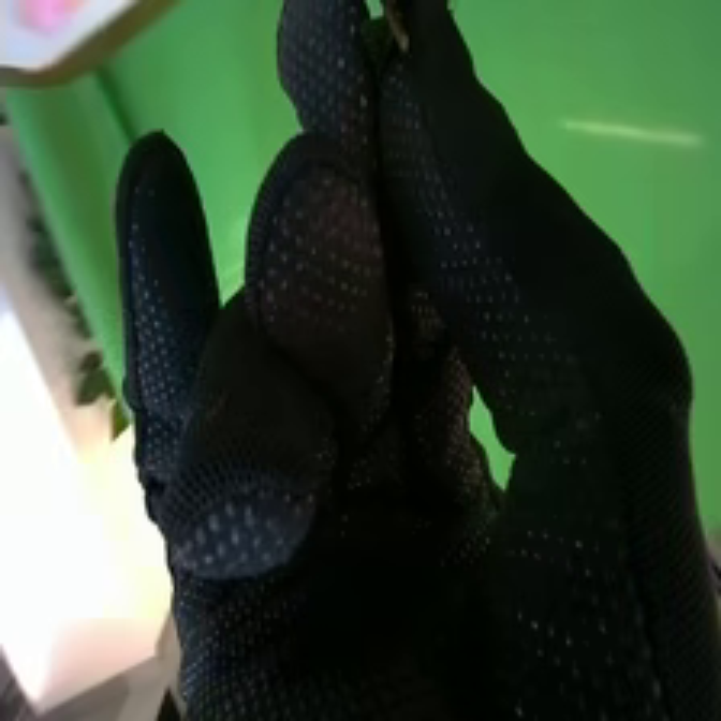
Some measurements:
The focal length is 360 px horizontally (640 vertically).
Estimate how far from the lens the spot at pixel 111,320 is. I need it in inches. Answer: Maybe 34.9 in.
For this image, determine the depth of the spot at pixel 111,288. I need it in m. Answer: Roughly 0.867 m.
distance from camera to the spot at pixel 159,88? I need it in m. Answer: That's 0.754 m.
